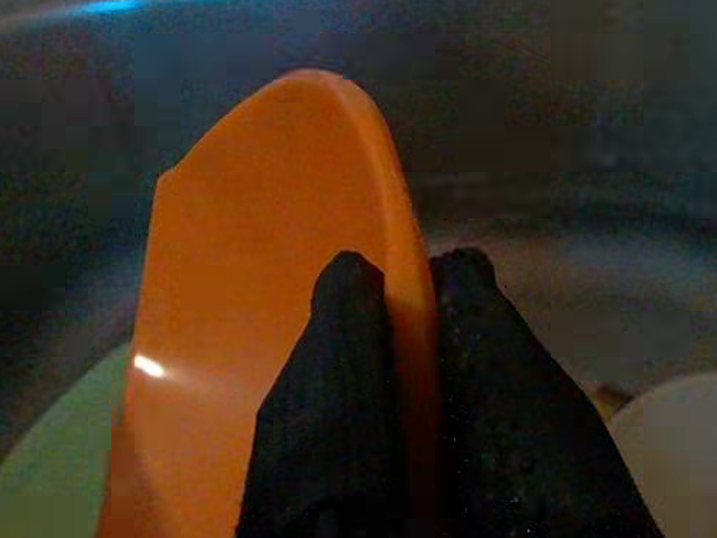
(1) Which is farther from the spot the photo was taken from, the point at (65, 68) or the point at (386, 145)? Tell me briefly.
Solution: The point at (65, 68) is further away.
(2) What's the camera's distance to the point at (99, 35)? Tell me briefly.
Solution: I'd estimate 10.4 inches.
(3) Give me the range from the camera to the point at (694, 250). Tell me briefly.
Solution: Close to 12.3 inches.
(4) Where along the depth axis is the point at (477, 493), counting from the camera? Tell me briefly.
Solution: Maybe 2.4 inches.
(5) How far is the point at (386, 145) away from the point at (65, 68)? Tell me briefly.
Solution: They're about 9.0 inches apart.
(6) Checking: how far is the point at (77, 146) from my camera right now? Tell me briefly.
Solution: It's about 11.1 inches away.
(7) How far away does the point at (506, 38) sit from the point where this was shot? Tell me briefly.
Solution: It's roughly 10.4 inches from the lens.
